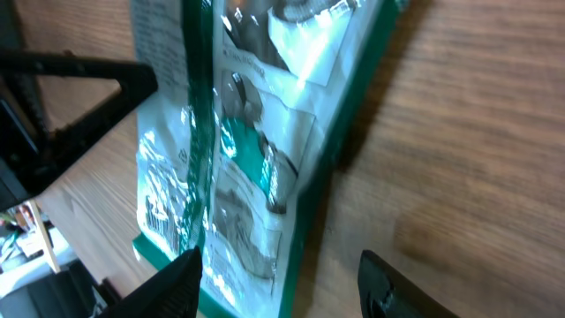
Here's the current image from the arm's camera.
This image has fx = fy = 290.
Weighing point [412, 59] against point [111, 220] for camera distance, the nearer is point [412, 59].
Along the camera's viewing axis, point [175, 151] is 159 millimetres out.
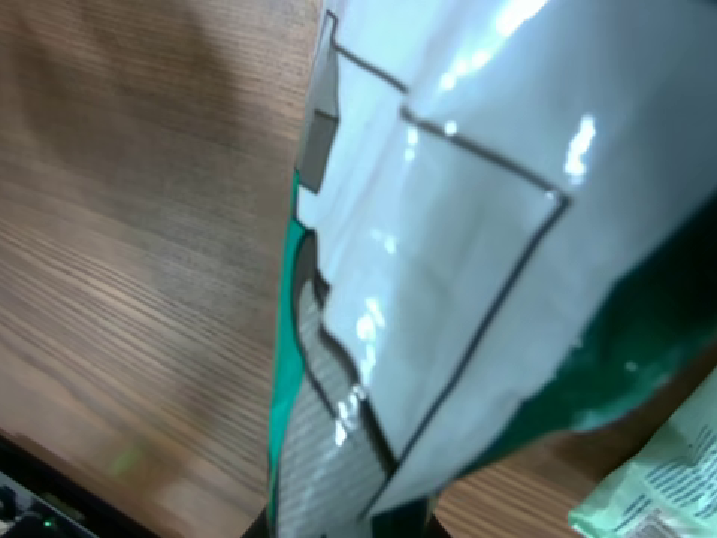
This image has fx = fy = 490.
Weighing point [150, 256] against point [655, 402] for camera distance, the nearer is point [655, 402].
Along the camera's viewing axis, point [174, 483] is 365 millimetres out.
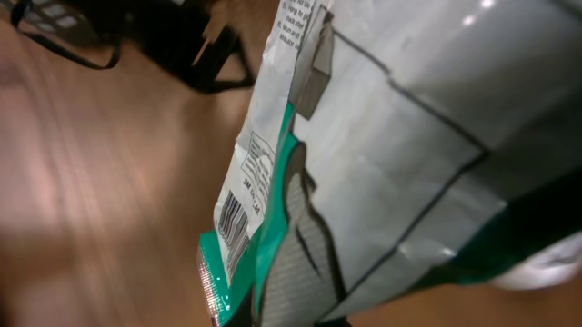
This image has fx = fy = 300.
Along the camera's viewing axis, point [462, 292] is 351 millimetres out.
